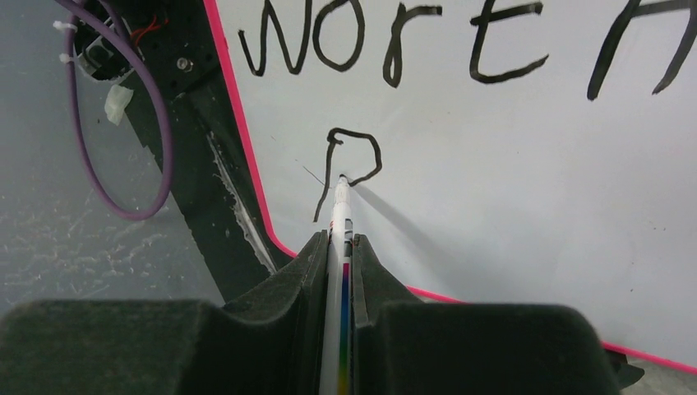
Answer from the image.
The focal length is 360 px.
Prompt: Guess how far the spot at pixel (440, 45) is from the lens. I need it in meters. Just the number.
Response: 0.132

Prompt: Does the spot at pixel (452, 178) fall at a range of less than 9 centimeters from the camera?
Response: No.

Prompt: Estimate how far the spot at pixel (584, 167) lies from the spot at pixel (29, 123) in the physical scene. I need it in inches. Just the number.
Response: 18.8

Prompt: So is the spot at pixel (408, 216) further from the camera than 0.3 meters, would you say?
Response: No.

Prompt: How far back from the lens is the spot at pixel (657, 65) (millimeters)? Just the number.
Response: 114

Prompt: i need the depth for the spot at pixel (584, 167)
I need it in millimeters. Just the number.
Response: 145

